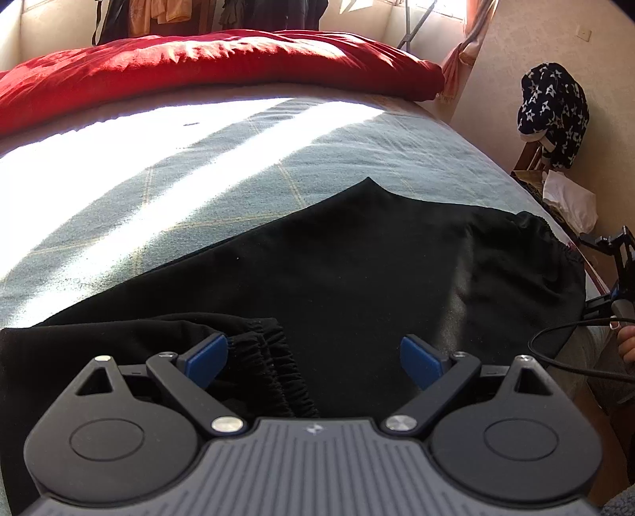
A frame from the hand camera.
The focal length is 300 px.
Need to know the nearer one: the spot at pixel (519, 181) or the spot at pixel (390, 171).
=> The closer one is the spot at pixel (390, 171).
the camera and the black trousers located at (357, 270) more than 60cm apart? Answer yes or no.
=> no
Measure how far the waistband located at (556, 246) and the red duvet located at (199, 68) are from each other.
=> That's roughly 72.7cm.
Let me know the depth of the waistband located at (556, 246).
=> It's about 32.3cm away.
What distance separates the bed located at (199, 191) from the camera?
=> About 28.7cm from the camera.
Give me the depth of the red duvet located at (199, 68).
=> 48.3cm, roughly.
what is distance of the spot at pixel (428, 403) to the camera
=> Close to 6.5cm.
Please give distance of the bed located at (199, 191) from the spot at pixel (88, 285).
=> About 15.1cm apart.
